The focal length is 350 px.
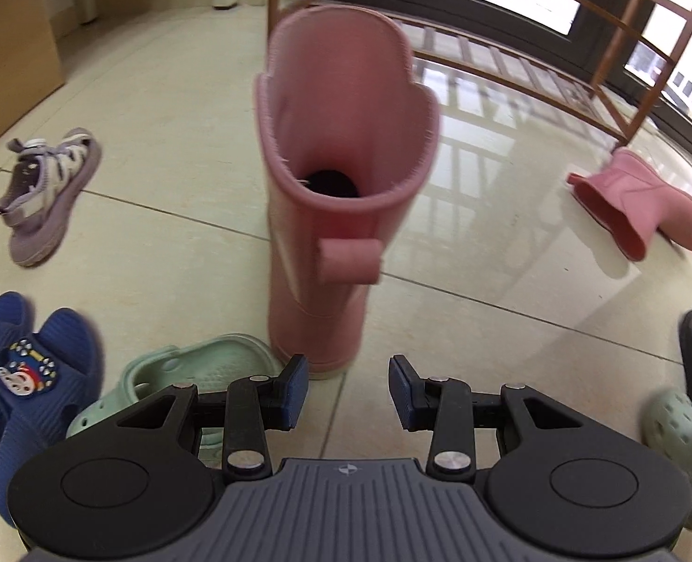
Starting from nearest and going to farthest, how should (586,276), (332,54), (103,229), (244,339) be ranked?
1. (332,54)
2. (244,339)
3. (103,229)
4. (586,276)

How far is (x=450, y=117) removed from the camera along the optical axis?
17.97 inches

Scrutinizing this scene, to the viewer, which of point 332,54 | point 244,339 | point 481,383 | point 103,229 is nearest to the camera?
point 332,54

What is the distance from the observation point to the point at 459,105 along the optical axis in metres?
0.48

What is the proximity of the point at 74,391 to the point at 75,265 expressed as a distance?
0.14 metres

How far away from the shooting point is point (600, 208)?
378 millimetres

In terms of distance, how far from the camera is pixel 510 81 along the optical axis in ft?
1.52

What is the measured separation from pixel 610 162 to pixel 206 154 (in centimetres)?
58.9

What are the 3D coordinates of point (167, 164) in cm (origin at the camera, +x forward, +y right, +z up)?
(34.6, -20.4, 13.2)

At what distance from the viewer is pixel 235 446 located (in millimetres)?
64

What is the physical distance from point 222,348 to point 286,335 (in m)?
0.05

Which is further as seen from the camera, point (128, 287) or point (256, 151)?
point (256, 151)

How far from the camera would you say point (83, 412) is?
0.18m

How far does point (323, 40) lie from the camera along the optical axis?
0.447 feet

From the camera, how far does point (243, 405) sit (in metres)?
0.08

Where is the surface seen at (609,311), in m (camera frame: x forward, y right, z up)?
(0.311, 0.296, -0.036)

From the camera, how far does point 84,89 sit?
1.448ft

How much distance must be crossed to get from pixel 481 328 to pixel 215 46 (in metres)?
0.66

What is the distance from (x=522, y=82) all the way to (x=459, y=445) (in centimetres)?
65.8

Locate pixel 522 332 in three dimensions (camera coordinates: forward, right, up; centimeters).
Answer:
(28.7, 16.0, -4.7)

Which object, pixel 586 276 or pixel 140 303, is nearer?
pixel 140 303

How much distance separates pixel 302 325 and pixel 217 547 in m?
0.16

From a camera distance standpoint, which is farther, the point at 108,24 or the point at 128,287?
the point at 108,24
